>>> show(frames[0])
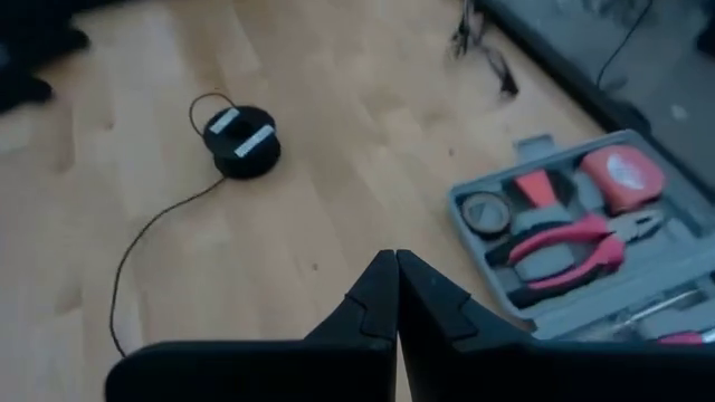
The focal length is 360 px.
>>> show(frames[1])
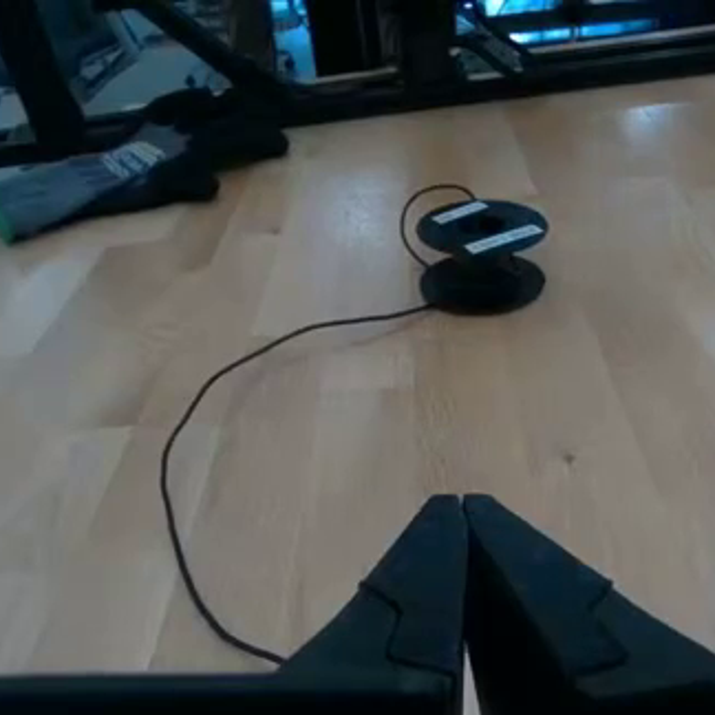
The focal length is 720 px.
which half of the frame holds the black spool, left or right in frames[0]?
Left

